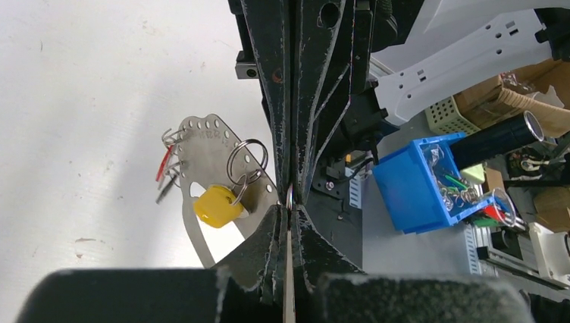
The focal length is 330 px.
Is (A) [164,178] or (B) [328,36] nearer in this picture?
(B) [328,36]

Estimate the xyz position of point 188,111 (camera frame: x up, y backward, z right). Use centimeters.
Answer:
(7.0, -46.3, -13.4)

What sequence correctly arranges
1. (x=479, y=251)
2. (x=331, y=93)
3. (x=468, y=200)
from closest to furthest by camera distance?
(x=331, y=93) → (x=468, y=200) → (x=479, y=251)

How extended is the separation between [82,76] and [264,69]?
35.4 centimetres

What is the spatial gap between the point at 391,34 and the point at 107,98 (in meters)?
0.335

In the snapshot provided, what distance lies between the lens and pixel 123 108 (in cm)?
41.4

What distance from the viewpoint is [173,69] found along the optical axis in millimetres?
477

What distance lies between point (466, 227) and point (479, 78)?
484 mm

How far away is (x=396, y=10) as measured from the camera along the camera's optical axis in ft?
0.876

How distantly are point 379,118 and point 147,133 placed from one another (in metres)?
0.325

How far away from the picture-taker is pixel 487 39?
15.10 inches

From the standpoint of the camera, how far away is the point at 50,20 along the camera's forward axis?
40.5 cm

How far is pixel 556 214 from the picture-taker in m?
3.295

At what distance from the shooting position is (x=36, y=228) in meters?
0.319

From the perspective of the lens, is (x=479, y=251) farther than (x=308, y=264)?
Yes

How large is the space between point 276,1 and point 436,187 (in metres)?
0.483

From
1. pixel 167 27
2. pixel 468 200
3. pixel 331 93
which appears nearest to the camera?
pixel 331 93

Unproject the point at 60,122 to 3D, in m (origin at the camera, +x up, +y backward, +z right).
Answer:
(0.043, -0.368, -0.249)

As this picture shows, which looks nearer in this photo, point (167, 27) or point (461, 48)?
point (461, 48)

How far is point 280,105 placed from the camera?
14.4cm

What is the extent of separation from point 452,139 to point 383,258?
0.931ft

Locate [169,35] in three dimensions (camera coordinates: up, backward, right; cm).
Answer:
(18.7, -49.5, -17.1)

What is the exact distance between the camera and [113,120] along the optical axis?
40.1cm
